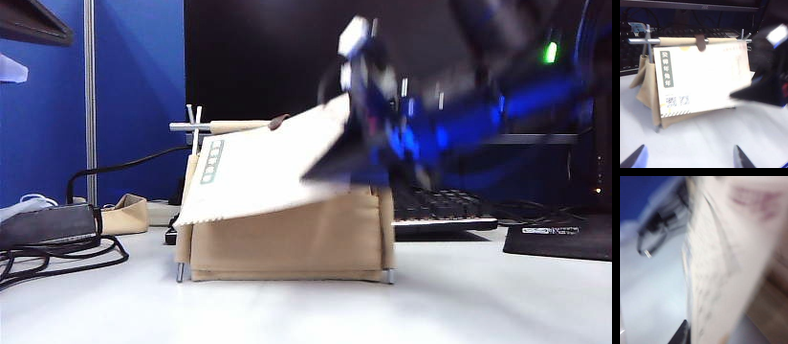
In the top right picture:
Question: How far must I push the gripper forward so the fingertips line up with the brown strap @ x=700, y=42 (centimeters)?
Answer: 19.1 cm

